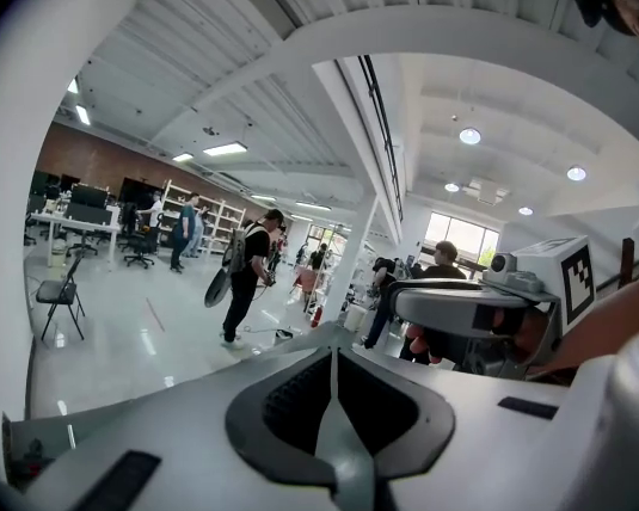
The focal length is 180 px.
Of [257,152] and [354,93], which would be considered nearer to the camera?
[354,93]

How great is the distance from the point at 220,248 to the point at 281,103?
502.2cm

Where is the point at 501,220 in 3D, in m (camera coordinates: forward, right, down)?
(4.920, 6.877, -1.408)

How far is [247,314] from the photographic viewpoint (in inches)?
115.54

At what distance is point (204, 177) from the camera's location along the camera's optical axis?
4849 millimetres

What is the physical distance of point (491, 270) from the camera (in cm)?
14.1

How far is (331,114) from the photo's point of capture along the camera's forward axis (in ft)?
4.626

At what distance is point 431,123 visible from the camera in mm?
3964

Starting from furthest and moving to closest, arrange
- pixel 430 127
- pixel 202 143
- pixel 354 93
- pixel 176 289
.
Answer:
pixel 430 127, pixel 202 143, pixel 176 289, pixel 354 93

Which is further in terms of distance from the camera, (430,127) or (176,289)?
(430,127)

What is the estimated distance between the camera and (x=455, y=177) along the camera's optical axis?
18.552 ft

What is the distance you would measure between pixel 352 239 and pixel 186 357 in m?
2.818

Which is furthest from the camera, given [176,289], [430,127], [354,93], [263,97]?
[430,127]

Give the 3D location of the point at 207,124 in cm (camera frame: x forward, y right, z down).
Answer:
(250.6, -198.6, -226.6)

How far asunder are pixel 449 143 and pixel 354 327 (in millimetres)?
6061

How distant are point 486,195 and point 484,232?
1987mm

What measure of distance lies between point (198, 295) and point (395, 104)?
222.87 inches

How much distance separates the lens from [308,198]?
16.062 feet

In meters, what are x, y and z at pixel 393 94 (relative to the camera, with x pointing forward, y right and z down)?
(2.938, 1.513, -3.485)

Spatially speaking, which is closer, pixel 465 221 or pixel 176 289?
pixel 176 289

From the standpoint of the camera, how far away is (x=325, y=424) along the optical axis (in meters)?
0.996

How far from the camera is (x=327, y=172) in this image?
3081mm

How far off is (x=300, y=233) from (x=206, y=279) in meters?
3.397
